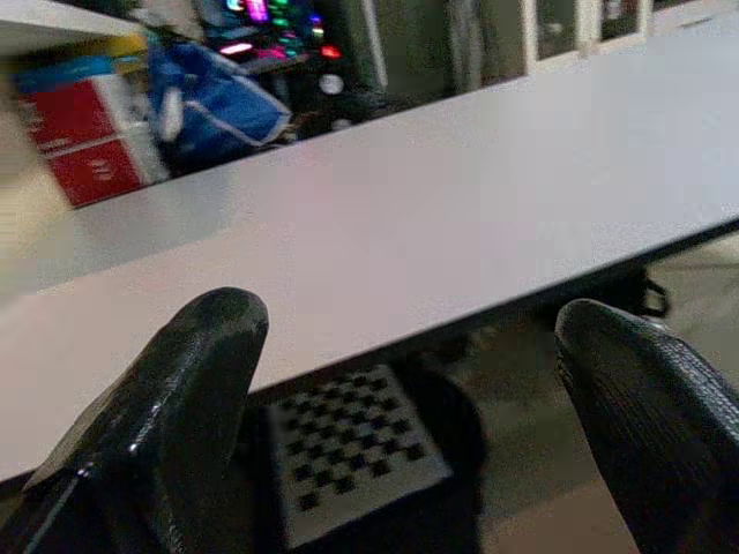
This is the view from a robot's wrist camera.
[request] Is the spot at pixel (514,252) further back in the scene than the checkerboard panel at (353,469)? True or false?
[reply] false
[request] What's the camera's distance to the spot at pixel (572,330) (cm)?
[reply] 9.6
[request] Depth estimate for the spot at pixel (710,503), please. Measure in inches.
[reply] 2.4
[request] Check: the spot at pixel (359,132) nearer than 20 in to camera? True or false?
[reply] false
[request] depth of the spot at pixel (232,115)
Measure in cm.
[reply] 95.5
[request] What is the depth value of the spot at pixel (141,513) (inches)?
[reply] 2.4
